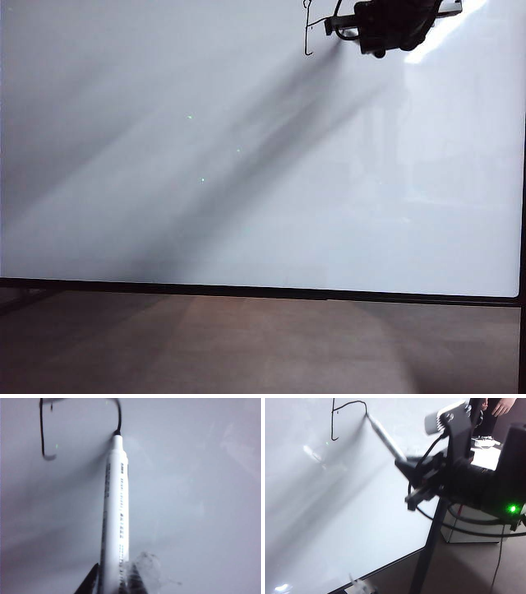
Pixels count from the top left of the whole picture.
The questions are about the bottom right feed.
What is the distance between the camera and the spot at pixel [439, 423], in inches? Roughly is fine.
Approximately 11 in.
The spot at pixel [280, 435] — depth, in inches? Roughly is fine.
Approximately 13 in.
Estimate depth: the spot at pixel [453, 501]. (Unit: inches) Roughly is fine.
About 13 in.
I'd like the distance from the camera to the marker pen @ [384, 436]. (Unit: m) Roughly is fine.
0.45 m from the camera.
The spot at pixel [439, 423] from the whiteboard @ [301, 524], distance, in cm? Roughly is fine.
Just about 30 cm.
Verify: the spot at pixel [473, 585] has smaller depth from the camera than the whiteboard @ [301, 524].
no
